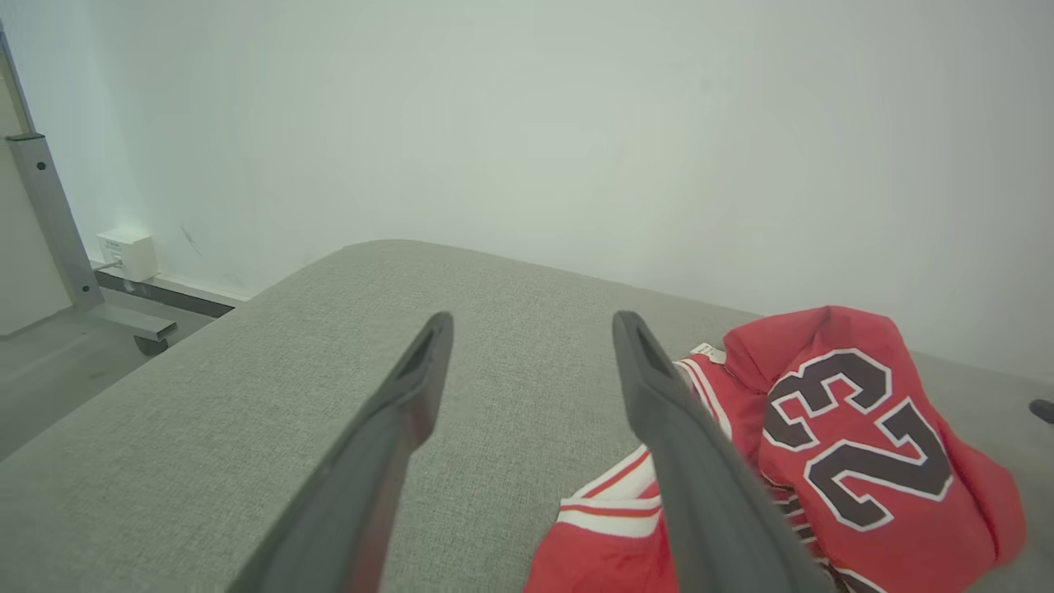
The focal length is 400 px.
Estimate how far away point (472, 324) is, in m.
0.346
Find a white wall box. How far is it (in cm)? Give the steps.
Position in the image: (127, 254)
Edges: (122, 226), (137, 282)
Apparent size = sqrt((137 - 122)^2 + (282 - 226)^2) = 58 px
Actual size: about 12.1 cm
Depth = focal length * actual size / apparent size = 400 * 12.1 / 58 = 83.4 cm
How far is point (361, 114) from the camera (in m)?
0.609
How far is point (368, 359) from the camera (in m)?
0.294
